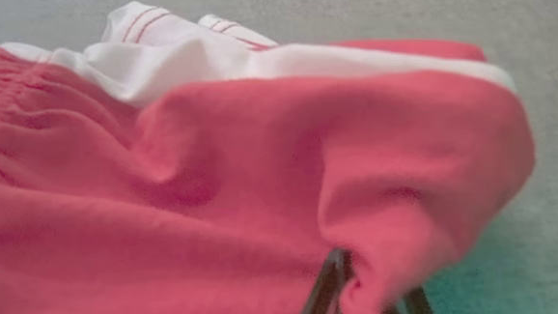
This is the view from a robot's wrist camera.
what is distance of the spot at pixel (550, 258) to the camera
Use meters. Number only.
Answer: 0.108
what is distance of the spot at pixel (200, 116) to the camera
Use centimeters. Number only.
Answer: 10.8
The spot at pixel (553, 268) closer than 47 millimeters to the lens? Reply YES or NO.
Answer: NO
